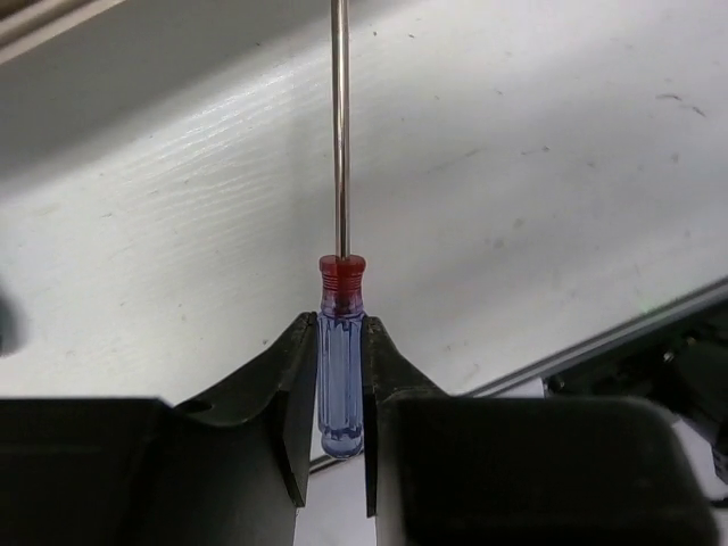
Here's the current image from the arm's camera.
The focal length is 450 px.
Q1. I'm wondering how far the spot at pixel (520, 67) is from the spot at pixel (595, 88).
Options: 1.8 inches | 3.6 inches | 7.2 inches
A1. 1.8 inches

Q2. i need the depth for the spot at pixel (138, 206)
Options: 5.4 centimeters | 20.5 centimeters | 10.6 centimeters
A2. 20.5 centimeters

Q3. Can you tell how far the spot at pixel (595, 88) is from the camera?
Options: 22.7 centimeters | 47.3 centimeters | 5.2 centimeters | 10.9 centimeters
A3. 22.7 centimeters

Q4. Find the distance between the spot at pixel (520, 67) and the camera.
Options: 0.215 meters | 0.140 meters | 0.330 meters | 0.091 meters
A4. 0.215 meters

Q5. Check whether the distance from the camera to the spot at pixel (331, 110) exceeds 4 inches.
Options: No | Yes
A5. Yes

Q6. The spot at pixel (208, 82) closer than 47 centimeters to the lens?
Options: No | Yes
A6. Yes

